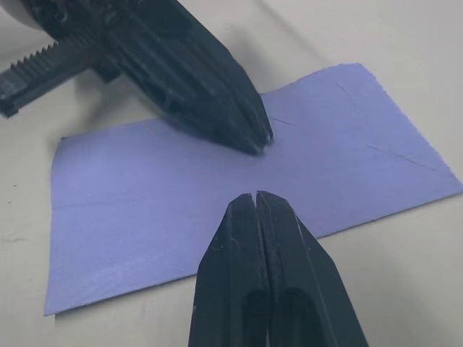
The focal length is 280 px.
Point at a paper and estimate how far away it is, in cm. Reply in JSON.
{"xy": [143, 191], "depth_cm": 10.5}
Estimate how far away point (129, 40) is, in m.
0.100
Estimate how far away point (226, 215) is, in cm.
7.7
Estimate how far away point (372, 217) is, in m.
0.098
